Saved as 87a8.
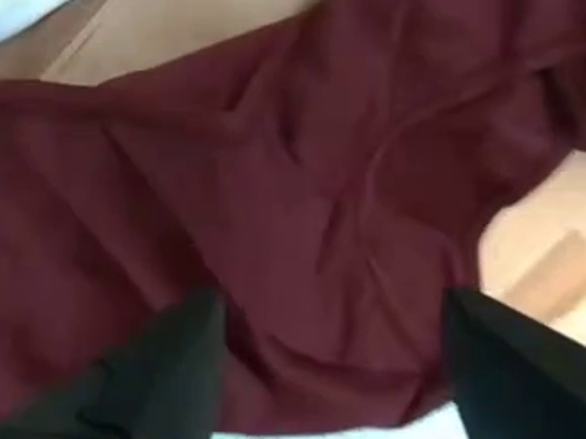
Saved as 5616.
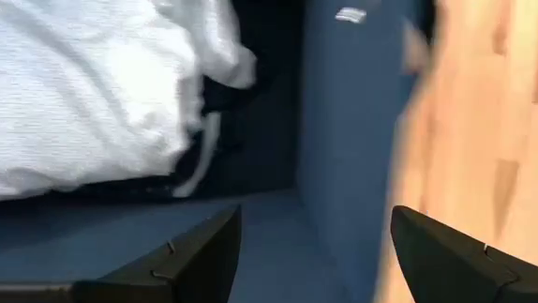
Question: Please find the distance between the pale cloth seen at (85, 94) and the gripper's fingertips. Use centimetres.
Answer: 24.3 cm

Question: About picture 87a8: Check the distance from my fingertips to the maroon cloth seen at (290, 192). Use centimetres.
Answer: 6.0 cm

